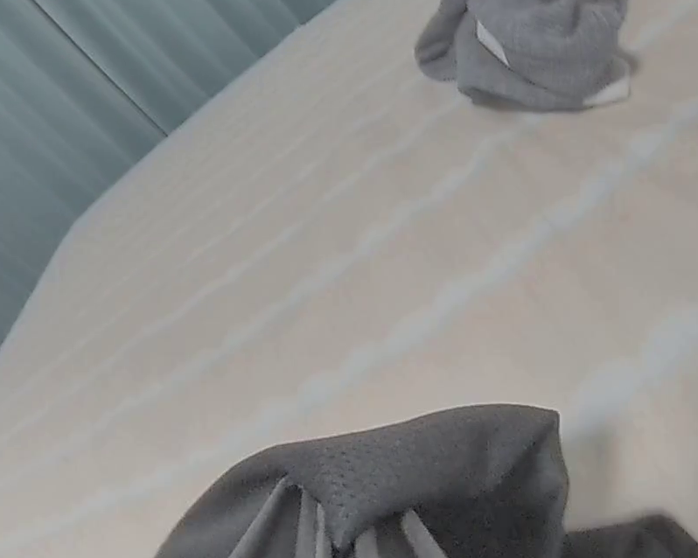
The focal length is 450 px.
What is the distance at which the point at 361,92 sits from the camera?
0.432 m

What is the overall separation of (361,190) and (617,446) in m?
0.229

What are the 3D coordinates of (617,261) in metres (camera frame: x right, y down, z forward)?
(0.105, -0.006, 0.163)

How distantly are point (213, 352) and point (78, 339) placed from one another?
1.032 feet

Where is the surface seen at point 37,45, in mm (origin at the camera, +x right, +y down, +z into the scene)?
(-1009, -745, 1155)

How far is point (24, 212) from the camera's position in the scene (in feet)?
5.038

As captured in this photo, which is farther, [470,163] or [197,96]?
[197,96]

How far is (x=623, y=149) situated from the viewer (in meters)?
0.192

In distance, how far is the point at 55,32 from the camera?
1.143 meters

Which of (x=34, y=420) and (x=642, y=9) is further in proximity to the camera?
(x=34, y=420)

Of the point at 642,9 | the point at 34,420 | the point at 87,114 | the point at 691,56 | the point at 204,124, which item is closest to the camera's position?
the point at 691,56

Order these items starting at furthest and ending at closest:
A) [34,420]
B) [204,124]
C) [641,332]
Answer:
1. [204,124]
2. [34,420]
3. [641,332]

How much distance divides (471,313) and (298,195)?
21.5 cm

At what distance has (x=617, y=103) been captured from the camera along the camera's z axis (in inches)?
8.28

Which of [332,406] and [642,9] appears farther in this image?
[642,9]

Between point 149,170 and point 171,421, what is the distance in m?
0.826

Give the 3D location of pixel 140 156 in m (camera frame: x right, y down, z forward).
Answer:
(-0.737, -0.427, 1.465)

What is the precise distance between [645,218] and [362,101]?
12.20 inches

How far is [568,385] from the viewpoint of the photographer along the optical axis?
14.8 centimetres

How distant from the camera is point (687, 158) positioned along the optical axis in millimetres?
166

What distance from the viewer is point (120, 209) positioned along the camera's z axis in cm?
87.1

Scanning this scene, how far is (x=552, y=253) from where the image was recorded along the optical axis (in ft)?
0.605

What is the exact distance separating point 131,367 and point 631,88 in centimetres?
40.9
